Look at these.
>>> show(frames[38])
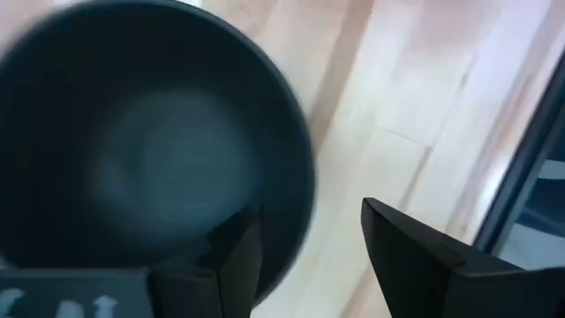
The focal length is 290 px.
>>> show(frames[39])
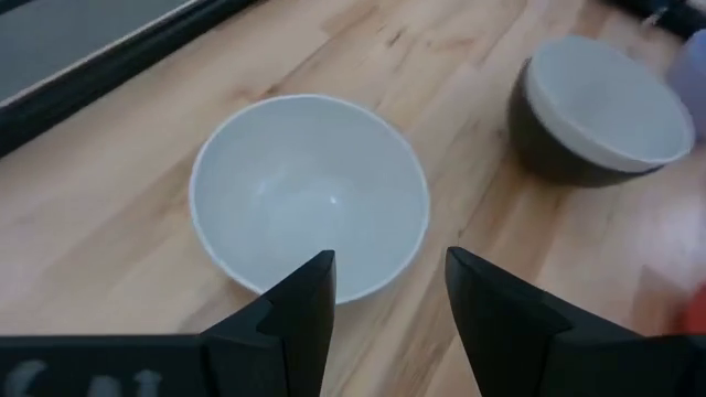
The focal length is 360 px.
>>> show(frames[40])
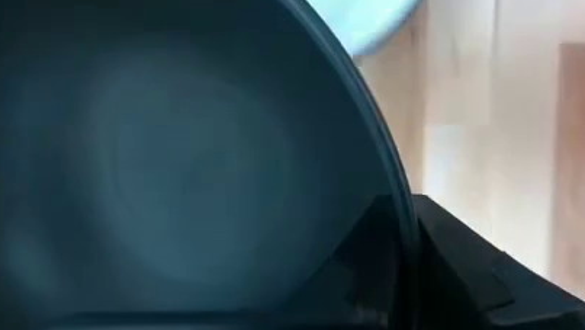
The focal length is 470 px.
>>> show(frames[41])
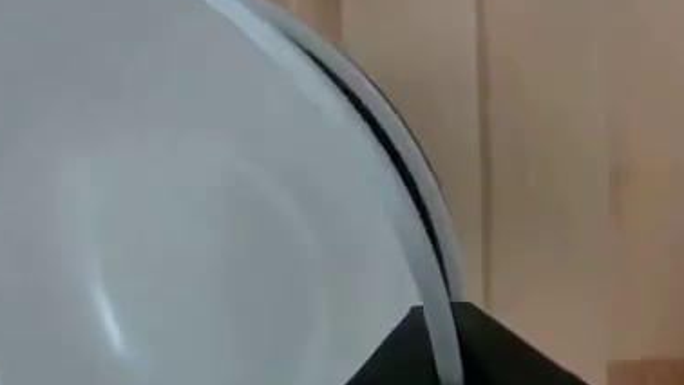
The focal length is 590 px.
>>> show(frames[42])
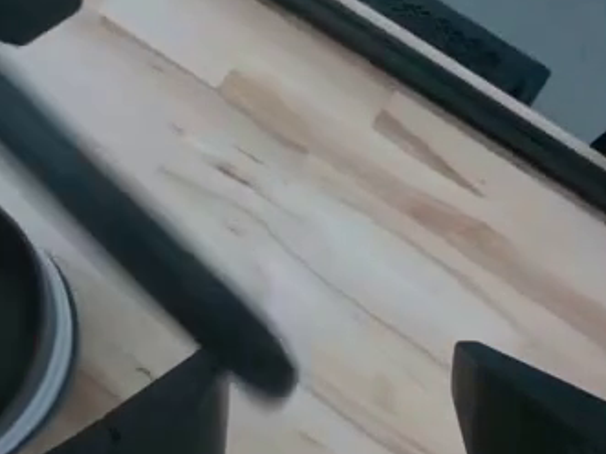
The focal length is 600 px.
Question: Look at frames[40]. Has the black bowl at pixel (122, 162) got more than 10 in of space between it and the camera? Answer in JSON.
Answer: {"value": false}

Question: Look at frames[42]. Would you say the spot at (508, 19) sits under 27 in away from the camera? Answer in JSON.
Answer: {"value": false}

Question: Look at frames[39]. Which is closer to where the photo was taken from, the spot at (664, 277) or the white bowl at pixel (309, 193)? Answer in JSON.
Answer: {"value": "white bowl at pixel (309, 193)"}

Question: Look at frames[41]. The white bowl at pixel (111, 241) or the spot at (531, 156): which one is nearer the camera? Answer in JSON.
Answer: {"value": "white bowl at pixel (111, 241)"}

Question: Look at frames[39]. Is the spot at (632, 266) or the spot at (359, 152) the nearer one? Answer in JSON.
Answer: {"value": "spot at (359, 152)"}

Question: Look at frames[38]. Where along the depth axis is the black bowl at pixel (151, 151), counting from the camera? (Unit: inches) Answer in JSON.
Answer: {"value_in": 7.2}

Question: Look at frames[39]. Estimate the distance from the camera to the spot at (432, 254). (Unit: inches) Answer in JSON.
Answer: {"value_in": 12.0}

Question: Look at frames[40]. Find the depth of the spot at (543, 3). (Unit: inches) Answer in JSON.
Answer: {"value_in": 10.9}

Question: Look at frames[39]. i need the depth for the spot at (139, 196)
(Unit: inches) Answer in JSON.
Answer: {"value_in": 10.8}

